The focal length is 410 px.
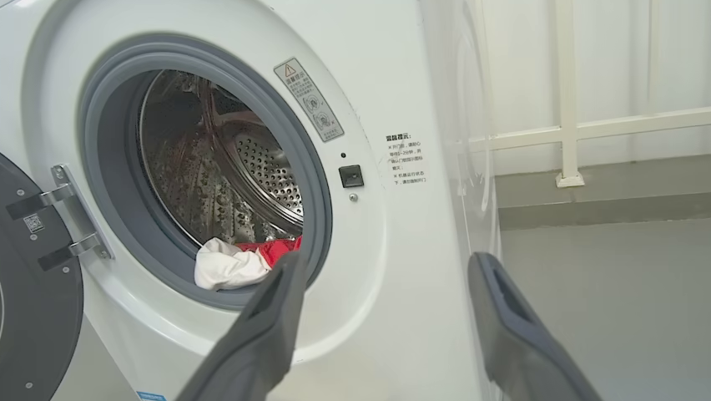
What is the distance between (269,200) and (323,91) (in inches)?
18.77

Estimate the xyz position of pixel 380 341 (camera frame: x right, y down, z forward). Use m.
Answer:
(0.027, 0.151, 0.438)

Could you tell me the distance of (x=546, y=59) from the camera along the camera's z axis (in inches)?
39.53

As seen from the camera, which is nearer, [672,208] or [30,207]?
[30,207]

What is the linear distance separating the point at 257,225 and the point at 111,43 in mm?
431

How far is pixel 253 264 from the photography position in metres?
0.541

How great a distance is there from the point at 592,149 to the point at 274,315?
1276 mm

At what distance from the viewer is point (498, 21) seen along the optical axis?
3.304 ft

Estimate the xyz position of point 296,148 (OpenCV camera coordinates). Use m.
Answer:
(-0.055, -0.049, 0.393)

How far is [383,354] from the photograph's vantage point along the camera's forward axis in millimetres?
445

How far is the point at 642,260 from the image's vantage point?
34.70 inches

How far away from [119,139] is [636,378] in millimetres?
820

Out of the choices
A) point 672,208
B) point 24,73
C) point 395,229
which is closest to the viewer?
point 395,229

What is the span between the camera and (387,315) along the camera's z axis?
16.58 inches

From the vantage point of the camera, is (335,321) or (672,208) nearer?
(335,321)

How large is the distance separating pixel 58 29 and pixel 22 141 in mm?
154

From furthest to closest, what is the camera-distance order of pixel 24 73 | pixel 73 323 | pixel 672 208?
pixel 672 208, pixel 73 323, pixel 24 73

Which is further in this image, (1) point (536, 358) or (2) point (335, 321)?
(2) point (335, 321)

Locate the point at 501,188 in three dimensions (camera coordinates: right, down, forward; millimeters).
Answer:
(420, -33, 1162)

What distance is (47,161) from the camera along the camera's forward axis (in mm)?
519

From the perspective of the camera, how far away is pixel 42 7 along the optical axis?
0.409 m

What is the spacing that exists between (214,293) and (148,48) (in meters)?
0.298

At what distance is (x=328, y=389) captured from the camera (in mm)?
499
